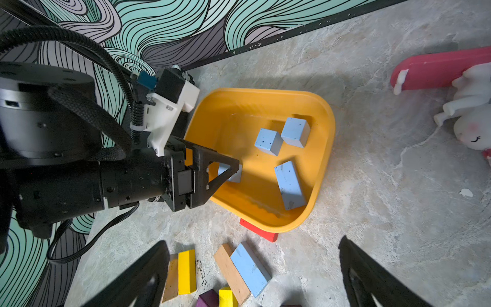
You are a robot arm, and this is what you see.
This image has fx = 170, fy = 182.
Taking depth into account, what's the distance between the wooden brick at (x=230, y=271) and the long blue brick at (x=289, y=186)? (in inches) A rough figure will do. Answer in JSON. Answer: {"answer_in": 6}
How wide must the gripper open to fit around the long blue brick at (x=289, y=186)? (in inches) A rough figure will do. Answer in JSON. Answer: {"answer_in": 1}
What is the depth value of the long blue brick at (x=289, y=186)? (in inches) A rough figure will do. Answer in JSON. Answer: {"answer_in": 9}
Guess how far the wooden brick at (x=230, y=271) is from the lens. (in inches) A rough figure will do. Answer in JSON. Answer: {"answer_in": 10}
